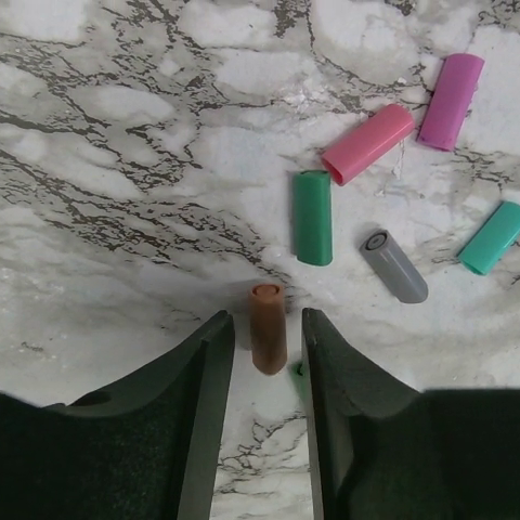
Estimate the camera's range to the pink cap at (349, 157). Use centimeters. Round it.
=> 14 centimeters.
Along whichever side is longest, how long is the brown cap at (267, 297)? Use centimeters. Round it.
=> 3 centimeters.
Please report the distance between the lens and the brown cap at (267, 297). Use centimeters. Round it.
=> 15 centimeters.
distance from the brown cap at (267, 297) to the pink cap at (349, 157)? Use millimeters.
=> 53 millimeters.
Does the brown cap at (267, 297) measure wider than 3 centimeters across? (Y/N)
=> N.
